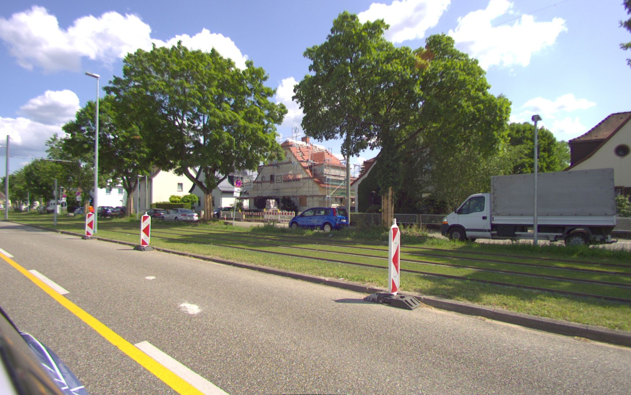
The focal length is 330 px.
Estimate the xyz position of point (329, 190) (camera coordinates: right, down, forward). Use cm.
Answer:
(202, -65, 3589)

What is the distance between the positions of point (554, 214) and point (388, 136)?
7501 millimetres

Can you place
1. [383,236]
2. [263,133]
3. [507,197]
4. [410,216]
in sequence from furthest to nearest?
1. [263,133]
2. [410,216]
3. [383,236]
4. [507,197]

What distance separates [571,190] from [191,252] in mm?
13222

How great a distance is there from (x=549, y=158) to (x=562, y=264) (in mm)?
36744

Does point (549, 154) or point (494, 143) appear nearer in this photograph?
point (494, 143)

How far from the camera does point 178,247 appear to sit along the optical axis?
11.7m

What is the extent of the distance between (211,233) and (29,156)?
3764 centimetres

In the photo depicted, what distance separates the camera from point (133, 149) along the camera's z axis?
120 ft

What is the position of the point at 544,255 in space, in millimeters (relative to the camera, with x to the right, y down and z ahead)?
(7197, 1786, 10113)

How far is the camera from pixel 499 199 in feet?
42.9

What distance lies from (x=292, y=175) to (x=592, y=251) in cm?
3078

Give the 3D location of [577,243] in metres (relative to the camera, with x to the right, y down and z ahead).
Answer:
(8.35, 1.43, 10.25)

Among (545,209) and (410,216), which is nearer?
(545,209)

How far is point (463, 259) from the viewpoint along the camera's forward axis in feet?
31.5

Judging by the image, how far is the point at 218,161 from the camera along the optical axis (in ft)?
78.8

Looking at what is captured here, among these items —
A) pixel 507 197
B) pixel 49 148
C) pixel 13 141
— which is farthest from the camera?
pixel 49 148

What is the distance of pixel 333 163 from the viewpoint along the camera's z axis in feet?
134

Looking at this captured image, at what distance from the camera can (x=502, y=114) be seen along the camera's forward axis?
13.4 meters

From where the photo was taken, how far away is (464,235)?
13.9m

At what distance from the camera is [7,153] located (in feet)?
132

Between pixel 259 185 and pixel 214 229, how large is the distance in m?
21.5

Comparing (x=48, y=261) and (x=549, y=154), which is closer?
(x=48, y=261)
